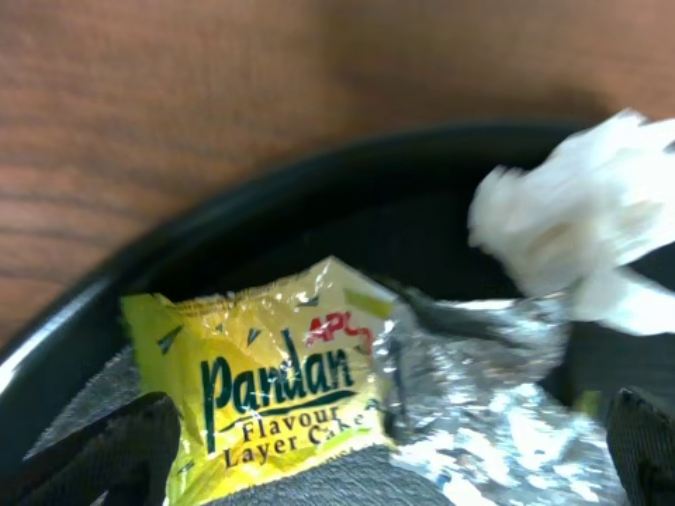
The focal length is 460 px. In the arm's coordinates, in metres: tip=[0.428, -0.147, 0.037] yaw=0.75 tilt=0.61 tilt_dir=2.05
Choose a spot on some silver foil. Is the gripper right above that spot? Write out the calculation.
Silver foil: at (505, 449)
Going straight down, the gripper lands at: (373, 394)
Gap right in the image ≈ 0.037 m
Gap up in the image ≈ -0.016 m
Image right, in the arm's axes = (cos(yaw), sin(yaw)) = (cos(0.75), sin(0.75)) = (0.732, 0.682)
Image up, in the arm's axes = (-sin(yaw), cos(yaw)) = (-0.682, 0.732)
Move = gap right × image right + gap up × image up = 0.037 × (0.732, 0.682) + (-0.016) × (-0.682, 0.732) = (0.038, 0.014) m
Target = tip + move = (0.428, -0.147) + (0.038, 0.014) = (0.466, -0.133) m
Distance to move = √(0.038² + 0.014²) = 0.040 m
Lined up (within 0.02 m)? 0.040 ≥ 0.02, so no
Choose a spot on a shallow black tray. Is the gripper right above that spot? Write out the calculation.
Shallow black tray: at (364, 204)
Going straight down, the gripper lands at: (373, 394)
Gap right in the image ≈ -0.002 m
Gap up in the image ≈ 0.052 m
Image right, in the arm's axes = (cos(yaw), sin(yaw)) = (cos(0.75), sin(0.75)) = (0.732, 0.682)
Image up, in the arm's axes = (-sin(yaw), cos(yaw)) = (-0.682, 0.732)
Move = gap right × image right + gap up × image up = -0.002 × (0.732, 0.682) + 0.052 × (-0.682, 0.732) = (-0.037, 0.037) m
Target = tip + move = (0.428, -0.147) + (-0.037, 0.037) = (0.391, -0.110) m
Distance to move = √((-0.037)² + 0.037²) = 0.052 m
Lined up (within 0.02 m)? 0.052 ≥ 0.02, so no
